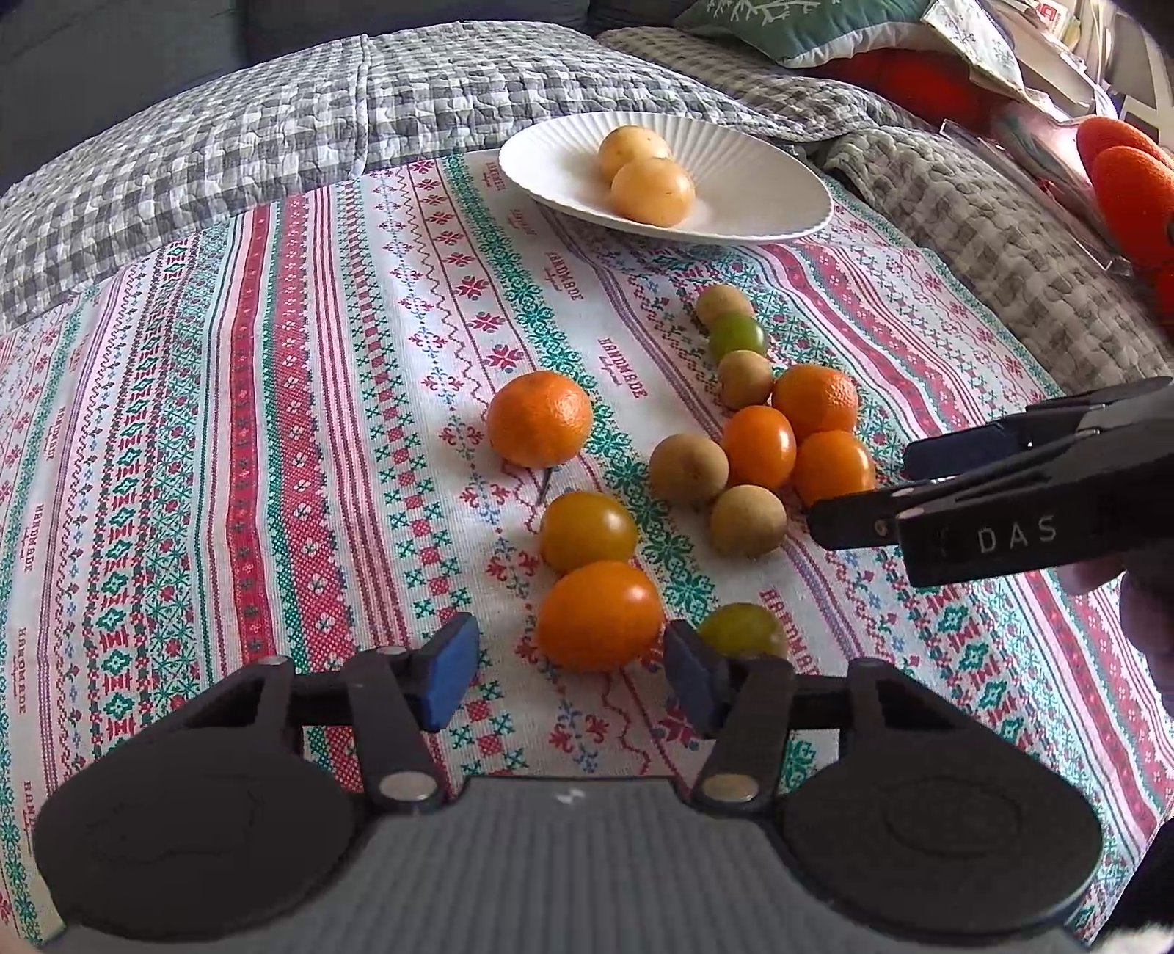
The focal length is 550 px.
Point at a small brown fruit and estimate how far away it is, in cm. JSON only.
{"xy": [687, 465], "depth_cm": 18.8}
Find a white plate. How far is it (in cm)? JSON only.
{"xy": [756, 194], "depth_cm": 31.6}
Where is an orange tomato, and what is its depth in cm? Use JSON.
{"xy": [756, 439], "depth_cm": 19.2}
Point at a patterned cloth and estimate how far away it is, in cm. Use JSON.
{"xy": [246, 459], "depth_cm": 20.4}
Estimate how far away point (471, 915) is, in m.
0.04
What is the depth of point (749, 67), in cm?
47.3
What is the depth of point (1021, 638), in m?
0.17
